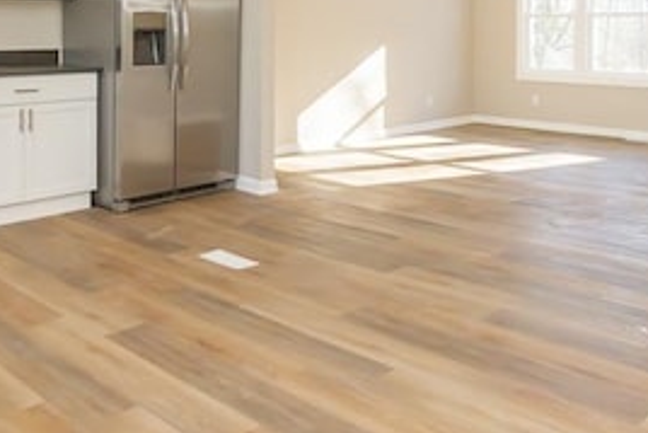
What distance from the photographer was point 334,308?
335cm

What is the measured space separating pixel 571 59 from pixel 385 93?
87.5 inches

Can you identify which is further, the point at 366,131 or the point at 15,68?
the point at 366,131

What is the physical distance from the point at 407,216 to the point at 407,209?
20 centimetres

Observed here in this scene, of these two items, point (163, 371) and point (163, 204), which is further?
point (163, 204)

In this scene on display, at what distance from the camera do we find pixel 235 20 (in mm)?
5517

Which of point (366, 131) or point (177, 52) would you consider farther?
point (366, 131)

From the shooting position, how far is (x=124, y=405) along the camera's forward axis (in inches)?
100

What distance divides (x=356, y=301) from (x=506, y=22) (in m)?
6.63

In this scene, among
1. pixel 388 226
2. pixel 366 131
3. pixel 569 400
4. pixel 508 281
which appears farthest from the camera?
pixel 366 131

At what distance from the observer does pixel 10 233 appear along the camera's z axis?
4654mm

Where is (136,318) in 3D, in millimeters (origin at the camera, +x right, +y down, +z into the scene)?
(-749, 391, 3283)

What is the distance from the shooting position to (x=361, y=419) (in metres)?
2.43

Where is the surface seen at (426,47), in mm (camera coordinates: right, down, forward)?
(1218, -2003, 8856)

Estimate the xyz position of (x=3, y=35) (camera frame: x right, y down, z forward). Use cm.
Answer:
(-212, -122, 516)

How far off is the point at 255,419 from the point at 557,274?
6.15 feet

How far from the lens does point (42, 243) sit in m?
4.43

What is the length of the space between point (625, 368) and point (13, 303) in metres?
2.49

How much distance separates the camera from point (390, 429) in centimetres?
237

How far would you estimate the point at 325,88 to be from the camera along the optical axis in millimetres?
7746

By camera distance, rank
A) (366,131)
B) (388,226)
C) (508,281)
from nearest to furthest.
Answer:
(508,281)
(388,226)
(366,131)

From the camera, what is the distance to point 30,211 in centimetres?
498

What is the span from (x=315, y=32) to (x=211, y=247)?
3.84 meters
